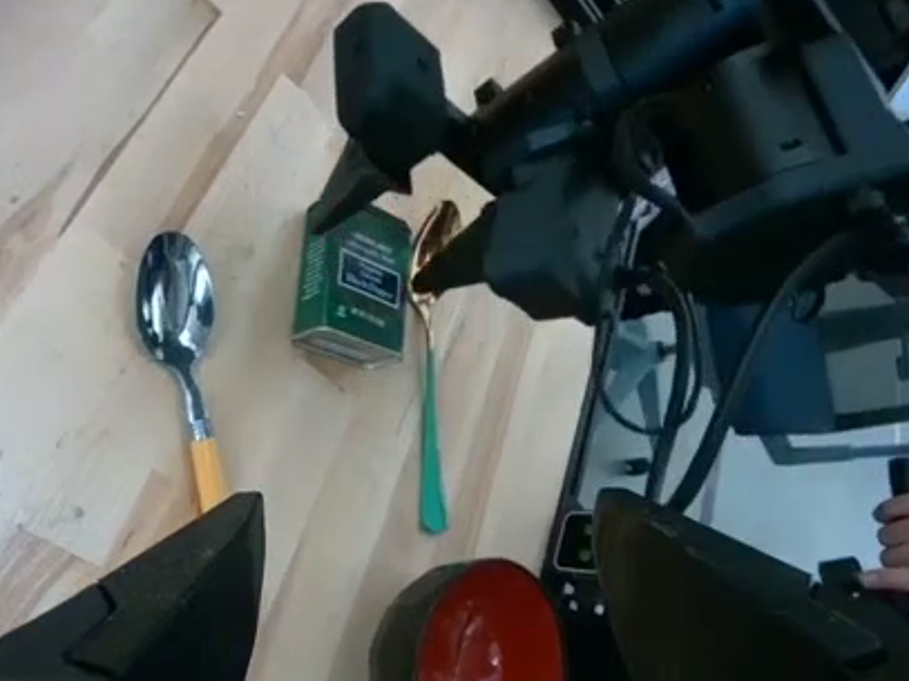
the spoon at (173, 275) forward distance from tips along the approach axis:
8.9 in
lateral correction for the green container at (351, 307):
left
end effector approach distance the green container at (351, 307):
10.8 in
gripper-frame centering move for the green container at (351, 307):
left 0.7 in, down 1.2 in
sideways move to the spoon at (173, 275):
left 3.8 in
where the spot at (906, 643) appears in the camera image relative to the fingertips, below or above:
below
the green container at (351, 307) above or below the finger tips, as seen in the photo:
above
